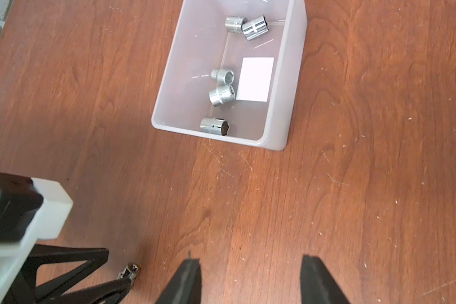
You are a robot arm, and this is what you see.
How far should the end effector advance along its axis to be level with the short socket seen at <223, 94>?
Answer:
around 20.3 cm
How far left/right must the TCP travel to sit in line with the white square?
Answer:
0.1 cm right
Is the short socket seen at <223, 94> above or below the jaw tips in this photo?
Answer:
above
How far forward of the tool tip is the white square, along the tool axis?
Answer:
around 22.3 cm
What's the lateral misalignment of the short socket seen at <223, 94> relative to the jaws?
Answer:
3.3 cm left
